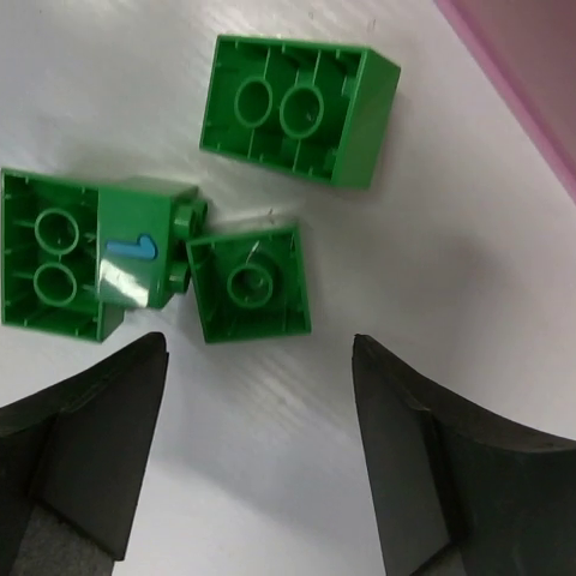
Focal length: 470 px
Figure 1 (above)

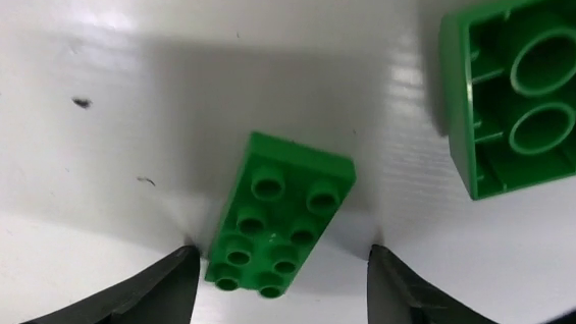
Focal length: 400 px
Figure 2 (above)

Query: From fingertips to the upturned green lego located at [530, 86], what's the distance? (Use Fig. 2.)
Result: Distance is 99 mm.
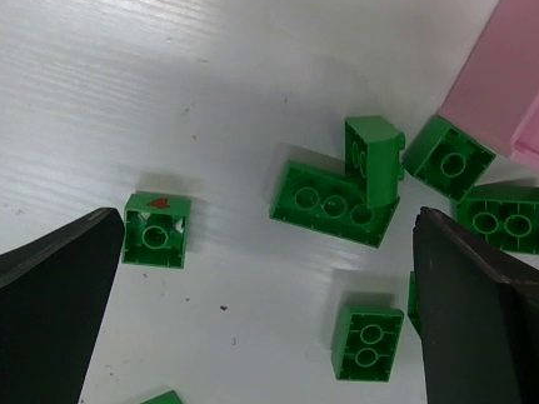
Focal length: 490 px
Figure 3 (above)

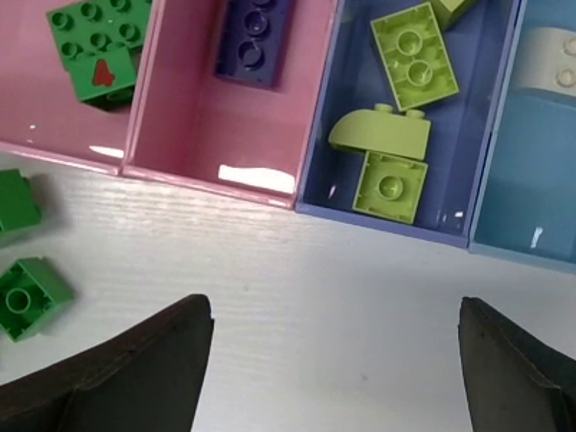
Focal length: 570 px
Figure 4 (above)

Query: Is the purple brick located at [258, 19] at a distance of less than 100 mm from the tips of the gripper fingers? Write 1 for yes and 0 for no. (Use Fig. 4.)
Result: 0
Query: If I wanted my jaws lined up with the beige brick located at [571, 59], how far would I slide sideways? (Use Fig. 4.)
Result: I'd say 113 mm right.
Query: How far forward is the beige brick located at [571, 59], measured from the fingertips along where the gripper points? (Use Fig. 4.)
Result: About 170 mm.
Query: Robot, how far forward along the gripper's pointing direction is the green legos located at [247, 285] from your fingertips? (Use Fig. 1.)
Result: Looks like 6 mm.
